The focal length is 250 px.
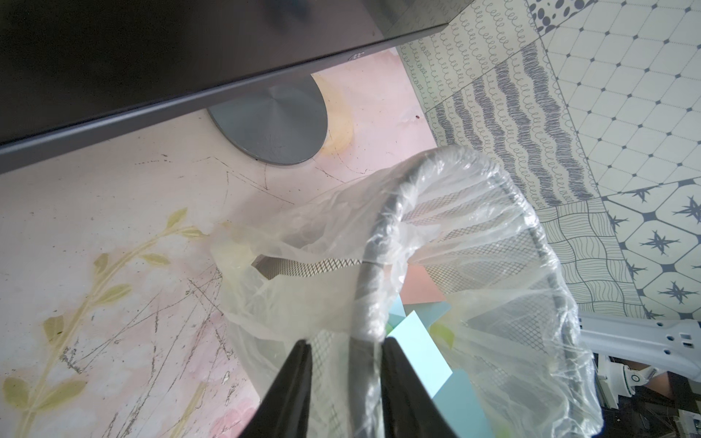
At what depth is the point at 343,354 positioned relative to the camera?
0.285ft

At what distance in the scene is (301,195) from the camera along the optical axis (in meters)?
0.389

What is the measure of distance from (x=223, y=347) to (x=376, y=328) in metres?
0.272

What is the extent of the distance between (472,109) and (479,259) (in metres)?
0.567

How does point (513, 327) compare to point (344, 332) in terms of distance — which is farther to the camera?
point (513, 327)

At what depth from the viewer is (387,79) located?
0.591 meters

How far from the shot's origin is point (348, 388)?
82 millimetres

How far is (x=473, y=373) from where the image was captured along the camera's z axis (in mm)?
243

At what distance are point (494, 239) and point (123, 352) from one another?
364mm

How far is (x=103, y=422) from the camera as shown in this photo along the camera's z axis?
219mm

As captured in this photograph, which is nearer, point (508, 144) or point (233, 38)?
point (233, 38)

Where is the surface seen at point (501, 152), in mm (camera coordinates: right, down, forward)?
(417, -154, 659)

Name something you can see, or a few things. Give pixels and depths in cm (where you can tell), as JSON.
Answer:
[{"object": "floral worktop", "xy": [94, 196], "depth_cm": 24.8}, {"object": "monitor", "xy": [189, 56], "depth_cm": 11.4}, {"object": "mesh bin", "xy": [394, 213]}]

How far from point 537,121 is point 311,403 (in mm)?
725

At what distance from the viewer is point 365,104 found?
522mm

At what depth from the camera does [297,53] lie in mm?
181

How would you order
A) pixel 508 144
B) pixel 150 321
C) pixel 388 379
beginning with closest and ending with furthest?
pixel 388 379, pixel 150 321, pixel 508 144

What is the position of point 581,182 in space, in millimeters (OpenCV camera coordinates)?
(546, -66, 569)
